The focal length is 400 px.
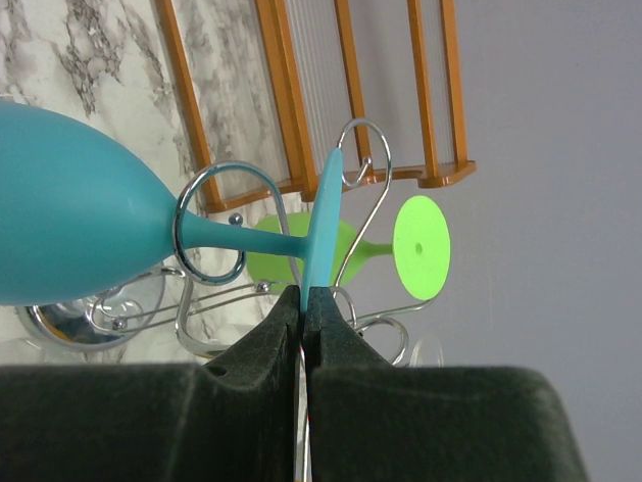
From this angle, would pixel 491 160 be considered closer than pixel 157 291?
No

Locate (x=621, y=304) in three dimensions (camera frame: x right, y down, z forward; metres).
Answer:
(0.367, 0.078, 0.481)

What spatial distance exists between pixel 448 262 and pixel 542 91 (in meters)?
0.317

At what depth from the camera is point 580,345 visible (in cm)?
51.8

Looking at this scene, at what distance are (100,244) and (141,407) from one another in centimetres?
12.4

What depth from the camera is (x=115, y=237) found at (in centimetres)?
14.1

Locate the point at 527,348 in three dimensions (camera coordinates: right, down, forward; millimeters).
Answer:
(292, 153, 561)

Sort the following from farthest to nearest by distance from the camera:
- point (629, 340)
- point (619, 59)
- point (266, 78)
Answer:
point (266, 78)
point (629, 340)
point (619, 59)

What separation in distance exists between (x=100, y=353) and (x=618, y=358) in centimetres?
61.9

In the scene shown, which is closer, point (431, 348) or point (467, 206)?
point (467, 206)

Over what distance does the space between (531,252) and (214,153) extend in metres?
0.450

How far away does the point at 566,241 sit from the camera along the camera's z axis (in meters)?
0.504

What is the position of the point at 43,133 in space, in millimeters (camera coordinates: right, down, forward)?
(-94, -36, 136)

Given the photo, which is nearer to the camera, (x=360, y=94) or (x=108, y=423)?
(x=108, y=423)

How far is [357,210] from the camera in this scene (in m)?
0.682

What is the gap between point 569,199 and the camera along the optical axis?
0.493m

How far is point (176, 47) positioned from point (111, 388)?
1.748 ft

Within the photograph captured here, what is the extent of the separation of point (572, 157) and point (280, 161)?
0.409 meters

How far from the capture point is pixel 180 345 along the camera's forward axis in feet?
1.702

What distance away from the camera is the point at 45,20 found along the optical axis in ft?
1.298

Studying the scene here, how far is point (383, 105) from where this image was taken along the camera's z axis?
58.4 centimetres

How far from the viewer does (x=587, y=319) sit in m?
0.507

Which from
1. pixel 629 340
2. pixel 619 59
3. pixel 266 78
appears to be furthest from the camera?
pixel 266 78
